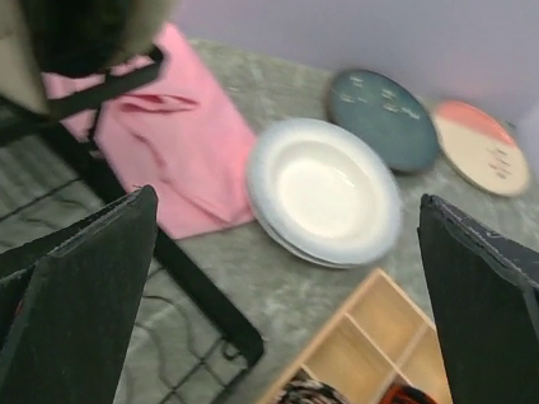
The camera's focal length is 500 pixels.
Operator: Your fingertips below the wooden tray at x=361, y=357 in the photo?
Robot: no
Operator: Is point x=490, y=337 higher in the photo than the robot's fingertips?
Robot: no
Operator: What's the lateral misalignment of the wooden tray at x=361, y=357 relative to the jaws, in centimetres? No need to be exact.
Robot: 6 right
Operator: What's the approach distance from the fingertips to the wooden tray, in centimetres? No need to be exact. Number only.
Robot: 8
